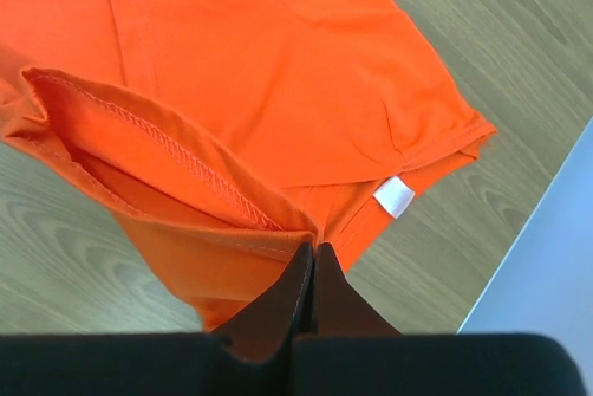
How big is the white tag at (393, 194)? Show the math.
Real size ≈ 2.6 cm
Edge pixels: (382, 184), (406, 207)
Size in pixels = √((406 - 382)² + (207 - 184)²) = 33 px
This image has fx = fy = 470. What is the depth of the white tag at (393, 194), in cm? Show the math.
Distance from the camera = focal length × real size / size in pixels = 470 × 2.6 / 33 = 37.0 cm
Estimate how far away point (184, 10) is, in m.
0.303
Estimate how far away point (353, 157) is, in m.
0.353
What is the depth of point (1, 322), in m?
0.286
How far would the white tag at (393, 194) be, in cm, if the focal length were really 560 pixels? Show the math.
Distance from the camera = focal length × real size / size in pixels = 560 × 2.6 / 33 = 44.1 cm
